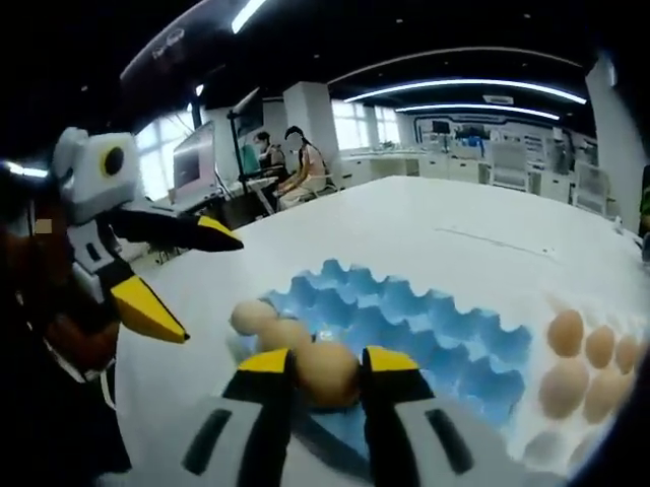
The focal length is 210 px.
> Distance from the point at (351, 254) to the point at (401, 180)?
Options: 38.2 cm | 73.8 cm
73.8 cm
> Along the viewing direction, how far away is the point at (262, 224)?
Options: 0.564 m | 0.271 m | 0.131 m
0.564 m
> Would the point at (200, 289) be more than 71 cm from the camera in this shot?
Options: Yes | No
No
